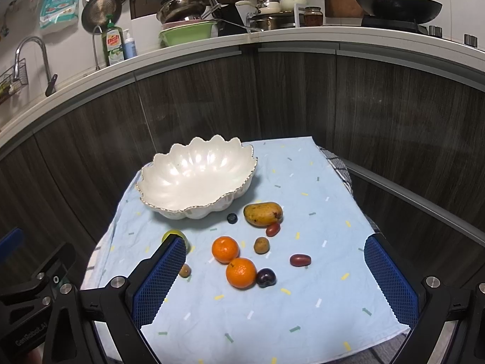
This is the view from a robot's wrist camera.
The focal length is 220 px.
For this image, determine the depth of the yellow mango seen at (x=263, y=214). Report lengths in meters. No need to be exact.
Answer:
0.38 m
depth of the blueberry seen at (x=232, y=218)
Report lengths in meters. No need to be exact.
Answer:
0.40 m
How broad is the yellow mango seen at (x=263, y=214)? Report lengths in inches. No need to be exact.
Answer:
2 in
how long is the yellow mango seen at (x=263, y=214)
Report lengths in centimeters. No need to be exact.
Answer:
7 cm
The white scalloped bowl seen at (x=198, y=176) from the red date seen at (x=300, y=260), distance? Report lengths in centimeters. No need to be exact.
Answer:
34 cm
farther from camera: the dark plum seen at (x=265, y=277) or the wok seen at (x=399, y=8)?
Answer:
The wok
